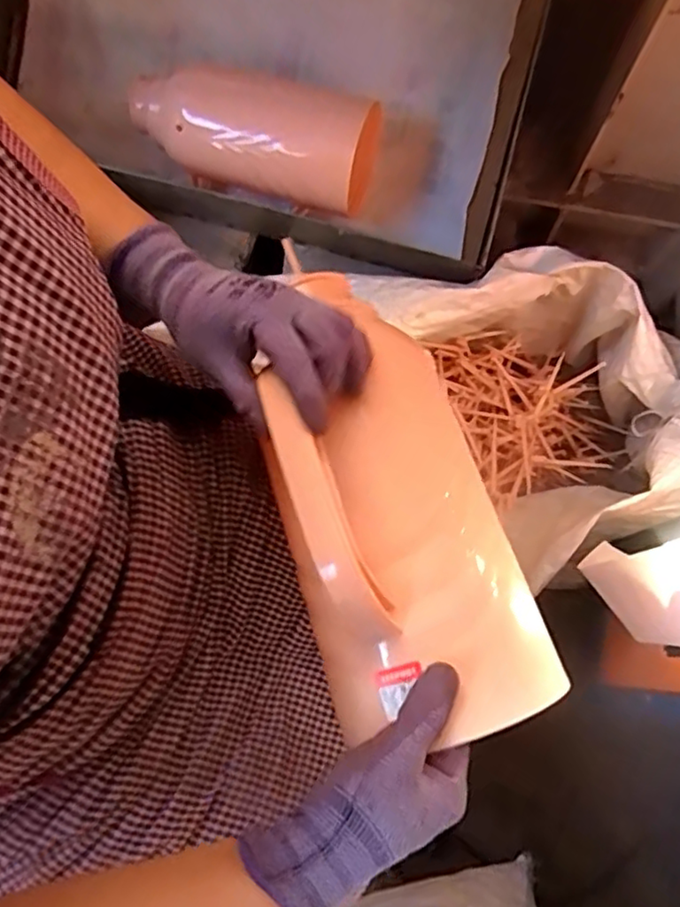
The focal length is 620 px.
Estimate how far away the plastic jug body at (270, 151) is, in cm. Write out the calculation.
Edge pixels: (128, 102), (374, 164)
True span ≈ 30.9 cm
Span in pixels = sqrt((374 - 128)^2 + (164 - 102)^2) = 254 px
Distance from the camera = focal length * true span / span in pixels = 620 * 30.9 / 254 = 75.4 cm
